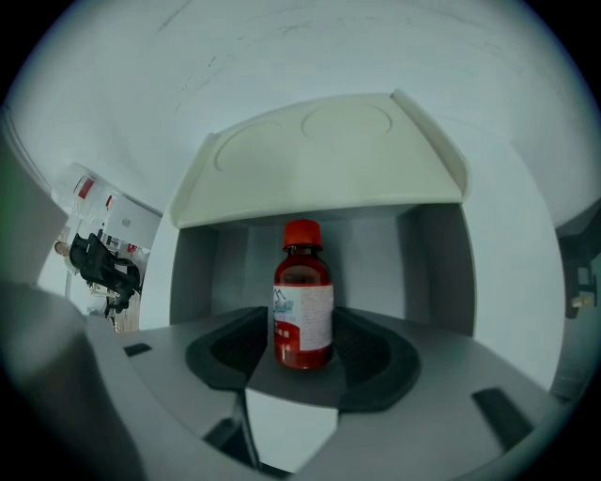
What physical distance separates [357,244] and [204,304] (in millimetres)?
180

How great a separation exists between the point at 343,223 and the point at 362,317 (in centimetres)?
8.5

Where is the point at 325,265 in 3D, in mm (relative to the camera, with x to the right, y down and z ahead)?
(17, 19, 98)

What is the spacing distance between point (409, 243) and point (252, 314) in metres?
0.134

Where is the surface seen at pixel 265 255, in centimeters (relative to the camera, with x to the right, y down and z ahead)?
(-3.8, 1.7, 14.4)

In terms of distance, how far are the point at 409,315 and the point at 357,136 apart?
0.461 feet

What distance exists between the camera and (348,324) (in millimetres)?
69

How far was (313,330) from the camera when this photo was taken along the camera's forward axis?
77mm

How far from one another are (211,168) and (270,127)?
2.75 inches

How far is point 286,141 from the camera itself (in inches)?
3.80

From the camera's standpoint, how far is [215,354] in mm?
42

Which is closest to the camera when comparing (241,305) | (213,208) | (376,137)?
(376,137)

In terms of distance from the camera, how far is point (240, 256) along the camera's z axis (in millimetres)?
153

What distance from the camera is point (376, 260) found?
0.113 meters

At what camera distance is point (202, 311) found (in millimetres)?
134

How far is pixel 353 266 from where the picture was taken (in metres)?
0.117

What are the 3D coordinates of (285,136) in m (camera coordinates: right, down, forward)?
(-0.013, -0.082, 0.099)

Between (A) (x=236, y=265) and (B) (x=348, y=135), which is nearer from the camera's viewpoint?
(B) (x=348, y=135)

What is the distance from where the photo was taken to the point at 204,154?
0.136 m

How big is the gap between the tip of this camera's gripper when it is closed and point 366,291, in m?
0.062

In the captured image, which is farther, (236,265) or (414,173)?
(236,265)

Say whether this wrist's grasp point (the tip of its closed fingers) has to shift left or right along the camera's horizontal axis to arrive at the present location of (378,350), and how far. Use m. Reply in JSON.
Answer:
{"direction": "right", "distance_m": 0.040}

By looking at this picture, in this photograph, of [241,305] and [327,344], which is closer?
[327,344]

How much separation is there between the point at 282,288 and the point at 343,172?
80 millimetres

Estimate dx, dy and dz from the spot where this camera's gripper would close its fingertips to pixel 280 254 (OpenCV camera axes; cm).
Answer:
(-1.4, -3.7, 3.3)

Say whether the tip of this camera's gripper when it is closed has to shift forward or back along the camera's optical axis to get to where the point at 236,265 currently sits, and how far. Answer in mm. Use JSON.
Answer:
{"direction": "forward", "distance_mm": 45}

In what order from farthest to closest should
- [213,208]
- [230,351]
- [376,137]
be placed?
[213,208] → [376,137] → [230,351]
